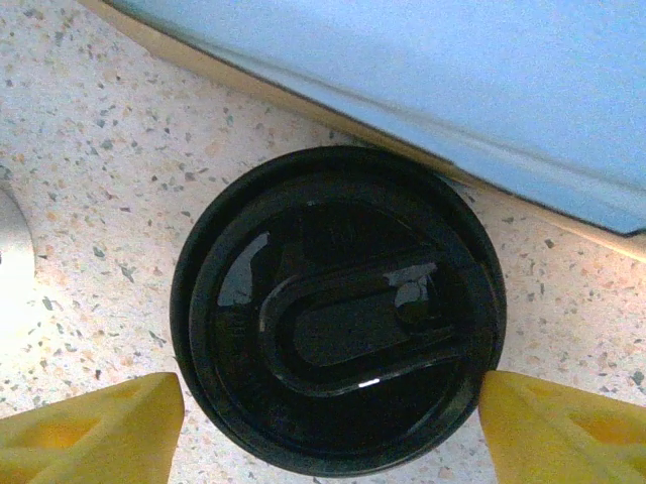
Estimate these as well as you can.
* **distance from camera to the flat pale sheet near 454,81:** 8.5cm
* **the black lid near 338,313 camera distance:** 9.2cm
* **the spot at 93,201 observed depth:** 12.8cm
